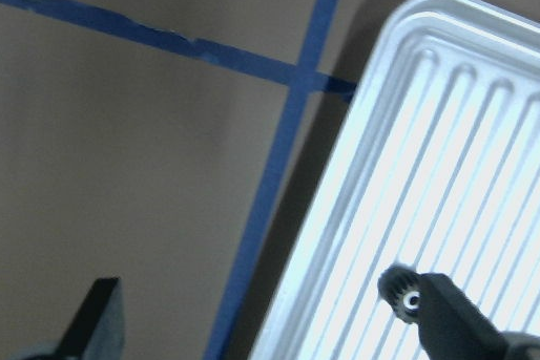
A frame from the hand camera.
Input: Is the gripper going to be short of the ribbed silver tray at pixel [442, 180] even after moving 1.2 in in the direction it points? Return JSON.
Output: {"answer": true}
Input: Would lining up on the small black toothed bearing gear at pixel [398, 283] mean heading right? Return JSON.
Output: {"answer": true}
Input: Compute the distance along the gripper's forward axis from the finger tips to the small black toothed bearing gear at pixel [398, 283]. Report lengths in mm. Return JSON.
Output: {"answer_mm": 70}
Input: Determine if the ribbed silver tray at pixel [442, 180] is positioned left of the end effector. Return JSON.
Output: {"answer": false}
